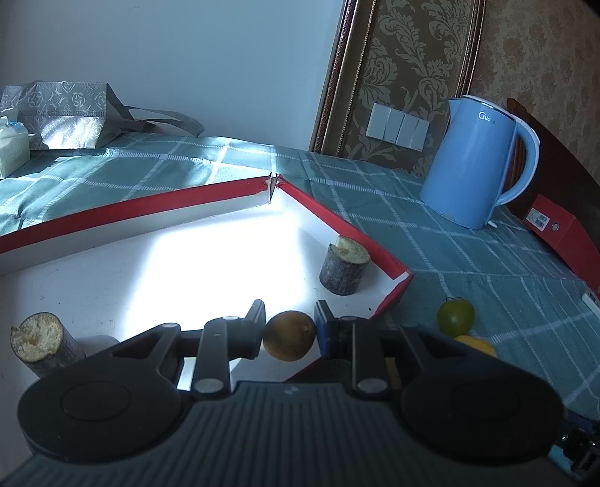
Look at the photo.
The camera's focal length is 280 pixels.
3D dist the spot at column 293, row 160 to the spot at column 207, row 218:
285 mm
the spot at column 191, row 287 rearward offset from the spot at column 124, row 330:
45 mm
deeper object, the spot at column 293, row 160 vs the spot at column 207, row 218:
the spot at column 293, row 160
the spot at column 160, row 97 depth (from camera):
588 mm
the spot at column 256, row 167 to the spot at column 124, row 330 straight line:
335 mm
